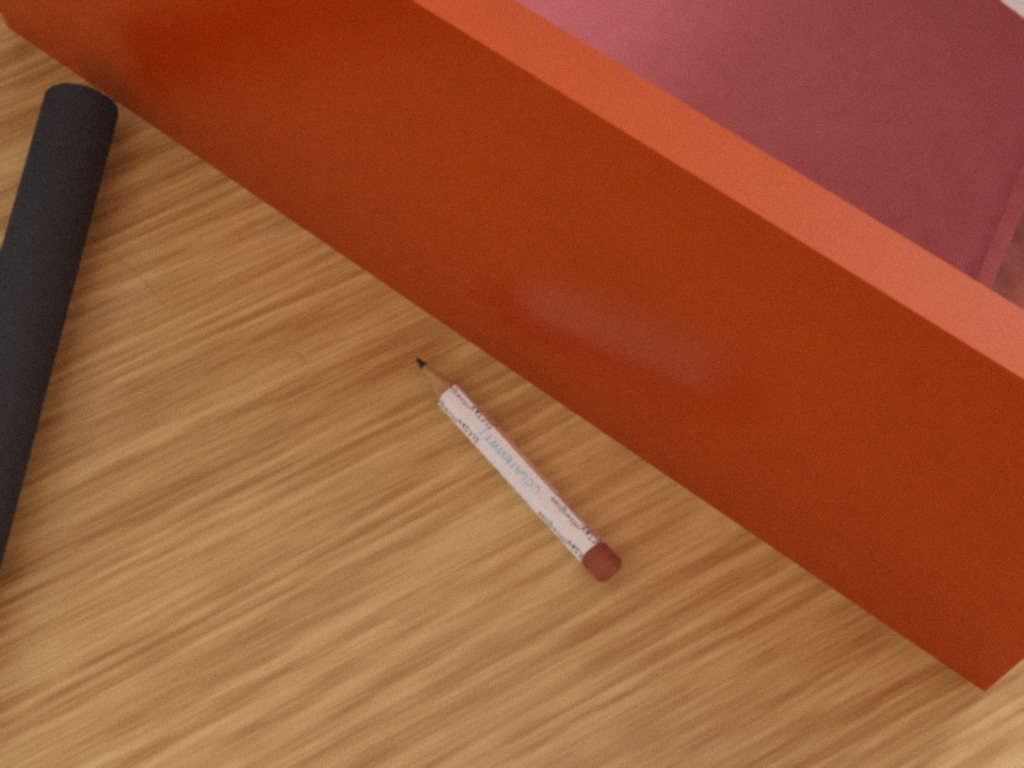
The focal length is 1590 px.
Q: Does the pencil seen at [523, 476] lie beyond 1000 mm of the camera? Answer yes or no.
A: No.
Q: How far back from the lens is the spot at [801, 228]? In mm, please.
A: As far as I can tell, the spot at [801, 228] is 338 mm from the camera.
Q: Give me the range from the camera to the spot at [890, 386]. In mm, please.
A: The estimated depth of the spot at [890, 386] from the camera is 362 mm.
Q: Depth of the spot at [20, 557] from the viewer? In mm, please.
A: In camera coordinates, the spot at [20, 557] has a depth of 488 mm.
